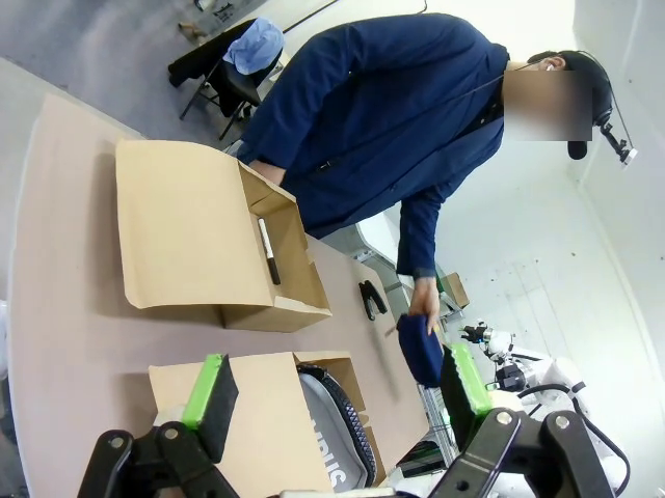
Prompt: Not the pixel distance, the real one: how far is the surface at (344, 172) from the surface at (212, 44)? A rough figure will do.
Response: 163 cm

Prompt: the depth at the surface at (599, 159)? A rough figure will do.
Response: 255 cm

Prompt: Give the 3D distance separating the surface at (269, 385) and the surface at (462, 475). A rough figure will do.
Response: 37 cm

Prompt: Roughly how far is the surface at (489, 230) from the surface at (599, 159) in the actual scene? A rough figure will do.
Response: 131 cm

